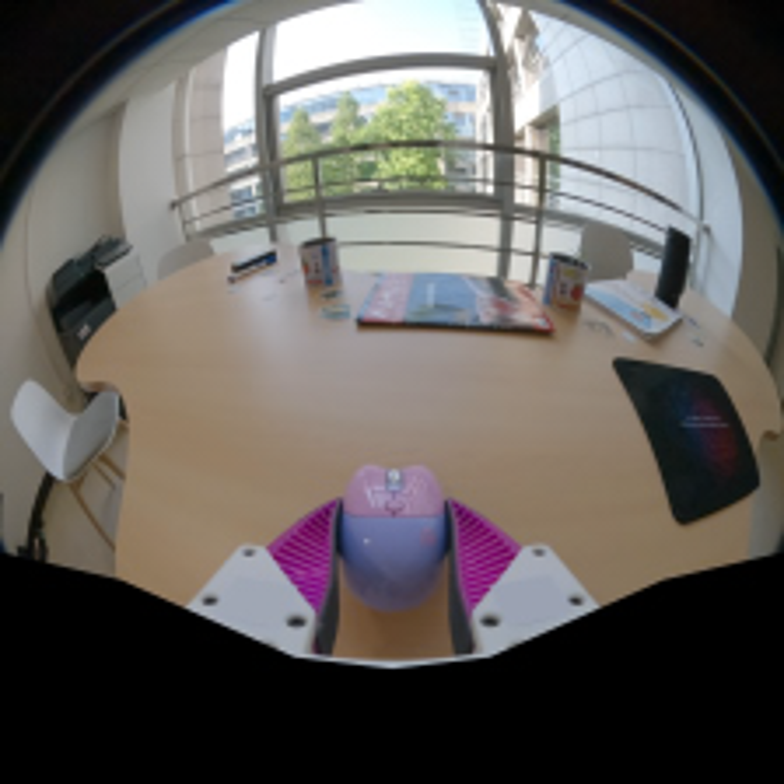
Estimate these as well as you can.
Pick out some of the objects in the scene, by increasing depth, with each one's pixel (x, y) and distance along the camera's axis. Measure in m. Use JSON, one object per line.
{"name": "white paper booklet", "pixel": [624, 299], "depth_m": 0.470}
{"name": "white chair", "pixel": [607, 250], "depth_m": 1.013}
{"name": "white chair", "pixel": [194, 250], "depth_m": 1.244}

